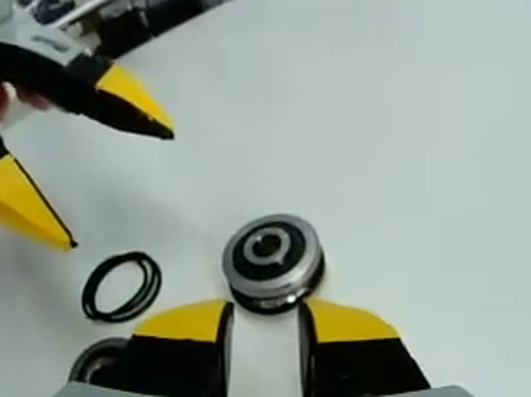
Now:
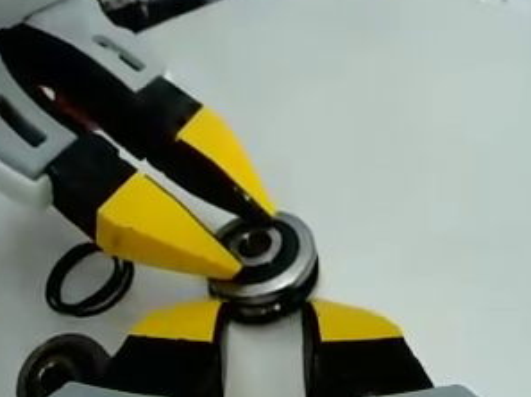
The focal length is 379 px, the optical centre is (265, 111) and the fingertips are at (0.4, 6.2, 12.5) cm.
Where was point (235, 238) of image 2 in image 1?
[249, 240]
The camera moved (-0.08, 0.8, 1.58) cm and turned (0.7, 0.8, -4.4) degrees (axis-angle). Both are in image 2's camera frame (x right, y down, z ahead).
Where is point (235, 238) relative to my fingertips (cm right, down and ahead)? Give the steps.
Same point in image 1: (249, 240)
Lens distortion: small
Without the rotation = (249, 240) rotated by (-0.7, -0.8, 4.4) degrees = (234, 243)
Shift in y = 243 − 238 = 5 px, too small to triangulate
Depth ≈ 13.3 cm
Right of the camera ≈ -1.1 cm
Down from the camera ≈ 4.6 cm
From the fingertips = (right, down, depth) − fingertips = (-1.1, 4.6, 13.3) − (0.4, 6.2, 12.5) = (-1.5, -1.6, 0.8) cm
Between the fingers? maybe
